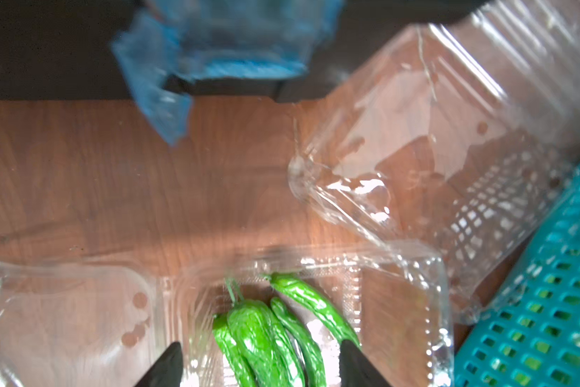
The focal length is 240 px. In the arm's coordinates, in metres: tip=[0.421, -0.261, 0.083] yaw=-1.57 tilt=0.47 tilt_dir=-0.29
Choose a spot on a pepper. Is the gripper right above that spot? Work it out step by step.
Pepper: at (285, 282)
Where the gripper would land: (253, 297)
Offset right in the picture ≈ 0.021 m
Offset up in the picture ≈ 0.007 m
Picture right, in the arm's axes = (cos(yaw), sin(yaw)) = (cos(-1.57), sin(-1.57)) = (0.001, -1.000)
Picture up, in the arm's axes = (-sin(yaw), cos(yaw)) = (1.000, 0.001)
Move = offset right × picture right + offset up × picture up = 0.021 × (0.001, -1.000) + 0.007 × (1.000, 0.001) = (0.007, -0.021) m
Goal = tip + move = (0.421, -0.261) + (0.007, -0.021) = (0.428, -0.282) m
Length of the move = √(0.007² + (-0.021)²) = 0.022 m
Lined up (within 0.02 m)? 0.022 ≥ 0.02, so no
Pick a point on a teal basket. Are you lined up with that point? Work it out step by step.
Teal basket: at (530, 369)
Where the gripper would land: (253, 297)
Offset right in the picture ≈ 0.163 m
Offset up in the picture ≈ -0.039 m
Picture right, in the arm's axes = (cos(yaw), sin(yaw)) = (cos(-1.57), sin(-1.57)) = (0.001, -1.000)
Picture up, in the arm's axes = (-sin(yaw), cos(yaw)) = (1.000, 0.001)
Move = offset right × picture right + offset up × picture up = 0.163 × (0.001, -1.000) + (-0.039) × (1.000, 0.001) = (-0.039, -0.163) m
Goal = tip + move = (0.421, -0.261) + (-0.039, -0.163) = (0.382, -0.424) m
Length of the move = √((-0.039)² + (-0.163)²) = 0.168 m
Lined up (within 0.02 m)? 0.168 ≥ 0.02, so no
